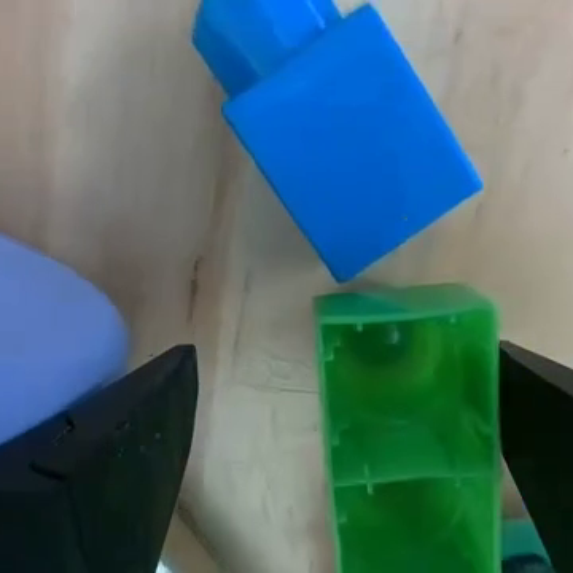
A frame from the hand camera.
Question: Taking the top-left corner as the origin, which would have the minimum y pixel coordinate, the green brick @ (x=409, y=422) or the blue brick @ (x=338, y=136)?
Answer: The blue brick

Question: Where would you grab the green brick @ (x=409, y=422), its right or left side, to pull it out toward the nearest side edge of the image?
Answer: Right

